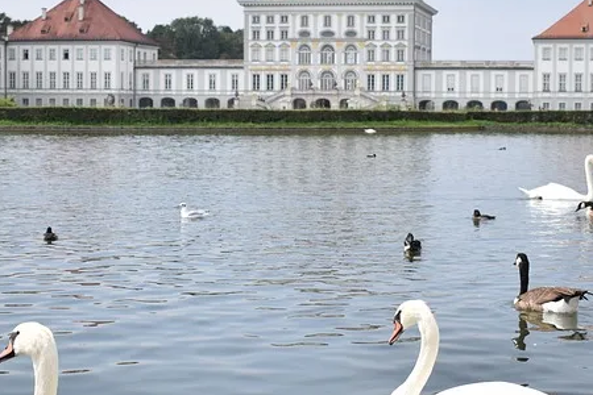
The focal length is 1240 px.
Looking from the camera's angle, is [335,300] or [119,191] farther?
[119,191]

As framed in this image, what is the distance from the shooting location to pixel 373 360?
10628 mm

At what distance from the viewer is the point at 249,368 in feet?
33.7

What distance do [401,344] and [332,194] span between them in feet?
59.0

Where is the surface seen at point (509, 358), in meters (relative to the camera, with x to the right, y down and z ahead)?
(1.86, 1.41, 10.79)

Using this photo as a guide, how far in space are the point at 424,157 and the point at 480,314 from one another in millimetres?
35957

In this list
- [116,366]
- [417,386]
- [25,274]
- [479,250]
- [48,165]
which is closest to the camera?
[417,386]

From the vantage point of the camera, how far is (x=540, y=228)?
22383 mm

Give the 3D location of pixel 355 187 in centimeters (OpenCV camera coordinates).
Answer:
(150, -25, 3159)

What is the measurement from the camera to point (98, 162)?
42944 mm

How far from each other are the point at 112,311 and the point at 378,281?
3.75 meters

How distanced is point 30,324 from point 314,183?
2601cm

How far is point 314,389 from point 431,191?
21.5 m

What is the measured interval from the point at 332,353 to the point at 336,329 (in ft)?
3.93

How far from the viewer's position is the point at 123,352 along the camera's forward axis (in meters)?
10.9

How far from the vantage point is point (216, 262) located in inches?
671

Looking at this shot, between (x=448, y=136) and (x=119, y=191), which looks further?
(x=448, y=136)

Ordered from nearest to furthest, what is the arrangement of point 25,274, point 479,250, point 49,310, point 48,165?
point 49,310 < point 25,274 < point 479,250 < point 48,165

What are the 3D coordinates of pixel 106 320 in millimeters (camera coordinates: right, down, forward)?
(-1905, 1233, 12514)

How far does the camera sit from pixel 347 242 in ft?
64.0

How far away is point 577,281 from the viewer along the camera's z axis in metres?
15.6

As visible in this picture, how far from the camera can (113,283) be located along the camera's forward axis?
49.5ft

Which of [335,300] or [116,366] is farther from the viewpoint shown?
[335,300]
